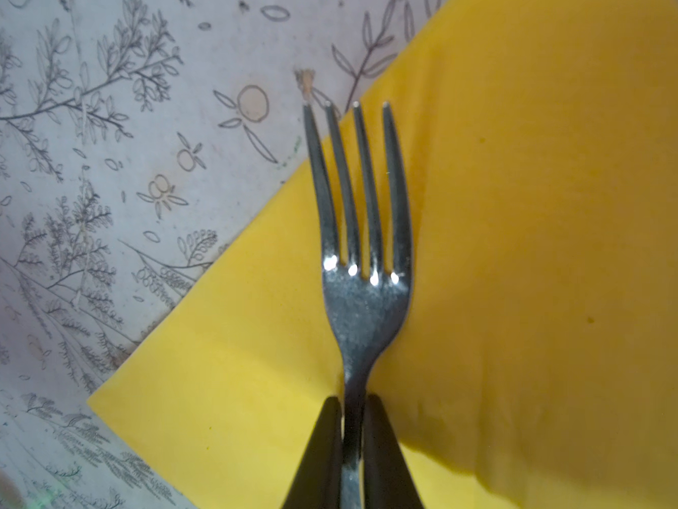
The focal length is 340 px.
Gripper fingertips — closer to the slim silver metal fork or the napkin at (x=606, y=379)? slim silver metal fork
